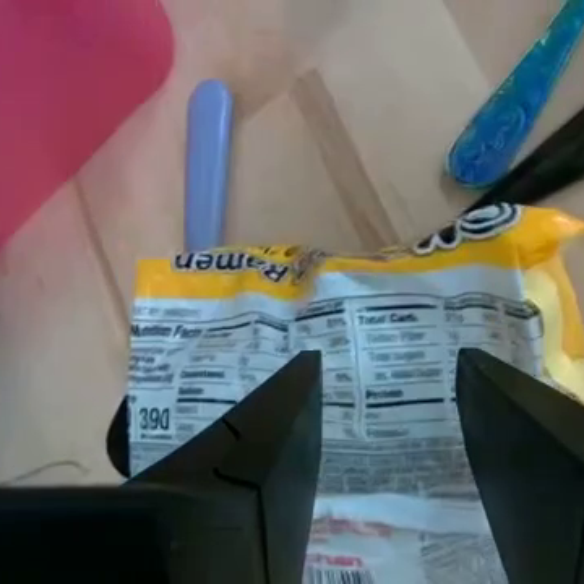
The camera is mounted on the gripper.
Would a leftward sideways sweep of the gripper, in the camera's view, be the direction that could clip the pale blue handle?
A: no
B: yes
B: yes

Suppose the image is rotated 180 degrees. Which of the pale blue handle or the packet at [352, 382] would end up nearer the top edge?
A: the pale blue handle
B: the packet
B: the packet

Seen by the camera, which item is not farther left, the pale blue handle or the packet at [352, 382]?
A: the pale blue handle
B: the packet
B: the packet

If the packet at [352, 382] were moved to exactly where the pale blue handle is, would it look smaller in the photo?
A: no
B: yes
B: yes

